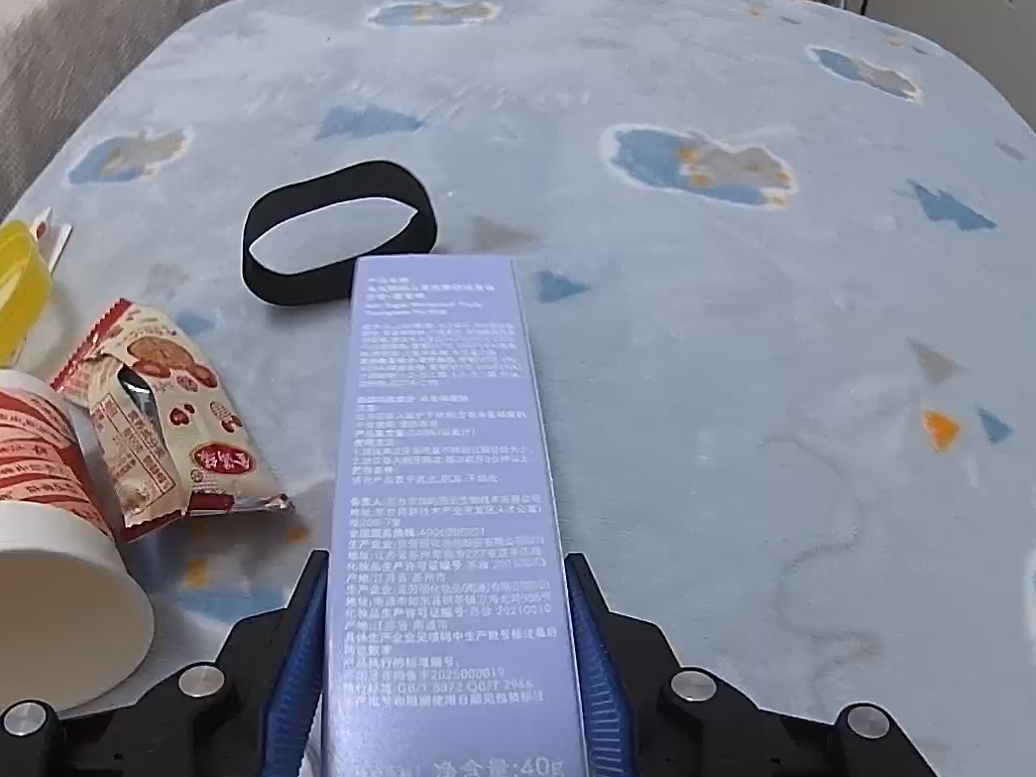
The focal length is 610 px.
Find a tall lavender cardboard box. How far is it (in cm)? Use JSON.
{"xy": [448, 505], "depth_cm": 11.8}
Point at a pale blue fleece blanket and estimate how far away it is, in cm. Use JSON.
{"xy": [795, 366], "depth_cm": 17.5}
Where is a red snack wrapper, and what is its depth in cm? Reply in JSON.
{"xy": [171, 416], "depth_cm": 14.7}
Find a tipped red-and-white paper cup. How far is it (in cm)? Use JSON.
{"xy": [2, 515], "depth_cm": 10.3}
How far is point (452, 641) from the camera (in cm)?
10.2
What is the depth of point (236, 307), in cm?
20.9
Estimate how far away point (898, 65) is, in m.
0.300
